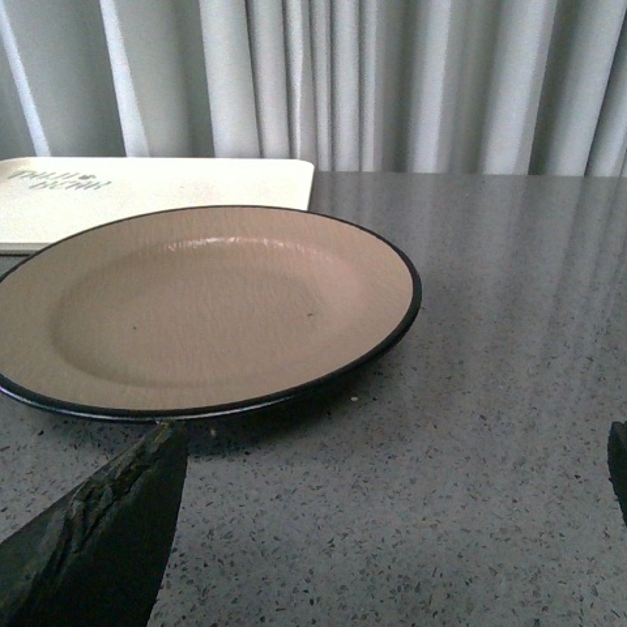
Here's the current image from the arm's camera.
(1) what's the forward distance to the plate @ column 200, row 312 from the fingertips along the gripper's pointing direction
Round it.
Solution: 0.19 m
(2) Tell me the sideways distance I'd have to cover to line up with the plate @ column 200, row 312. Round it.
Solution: 0.09 m to the left
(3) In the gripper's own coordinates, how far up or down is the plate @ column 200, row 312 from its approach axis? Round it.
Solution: 0.08 m down
